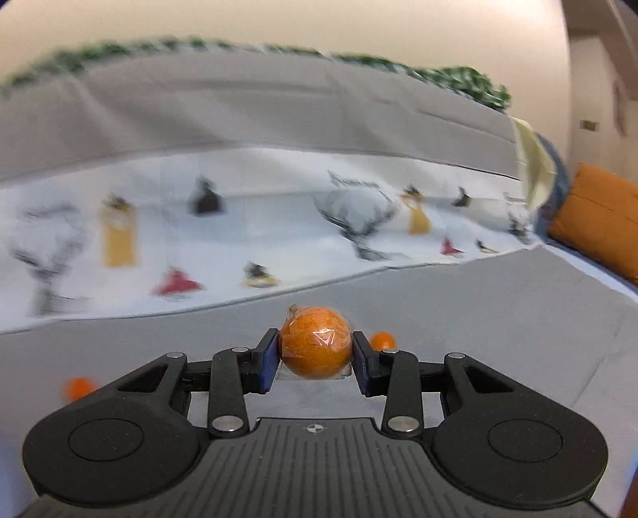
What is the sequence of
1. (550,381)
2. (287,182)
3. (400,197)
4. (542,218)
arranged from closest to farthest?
(550,381) → (287,182) → (400,197) → (542,218)

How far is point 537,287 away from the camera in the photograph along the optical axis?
0.505 metres

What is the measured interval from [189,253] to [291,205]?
0.201 meters

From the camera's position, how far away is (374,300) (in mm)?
447

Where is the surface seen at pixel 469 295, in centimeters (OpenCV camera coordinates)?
(26.1, 4.6, 46.9)

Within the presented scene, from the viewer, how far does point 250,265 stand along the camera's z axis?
0.500 metres

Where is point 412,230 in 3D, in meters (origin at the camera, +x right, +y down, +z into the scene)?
(0.206, -0.085, 0.628)

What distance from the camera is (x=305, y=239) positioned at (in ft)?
1.819

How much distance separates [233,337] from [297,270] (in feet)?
0.646

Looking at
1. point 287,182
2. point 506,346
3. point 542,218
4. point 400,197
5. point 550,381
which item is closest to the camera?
point 550,381

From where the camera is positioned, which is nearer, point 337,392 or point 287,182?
point 337,392

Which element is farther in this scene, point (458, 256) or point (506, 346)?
point (458, 256)

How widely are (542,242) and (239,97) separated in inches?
38.89

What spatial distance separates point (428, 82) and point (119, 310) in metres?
0.853

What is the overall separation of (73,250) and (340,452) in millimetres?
552

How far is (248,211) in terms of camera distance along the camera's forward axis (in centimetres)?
50.6

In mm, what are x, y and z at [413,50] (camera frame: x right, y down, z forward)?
(281, -650, 675)

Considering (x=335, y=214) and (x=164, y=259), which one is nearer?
(x=164, y=259)

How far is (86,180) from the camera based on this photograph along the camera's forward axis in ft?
1.268

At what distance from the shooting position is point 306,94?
1.667 ft

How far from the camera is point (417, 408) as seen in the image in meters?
0.063

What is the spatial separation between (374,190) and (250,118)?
0.922ft

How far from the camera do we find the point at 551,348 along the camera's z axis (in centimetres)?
32.4
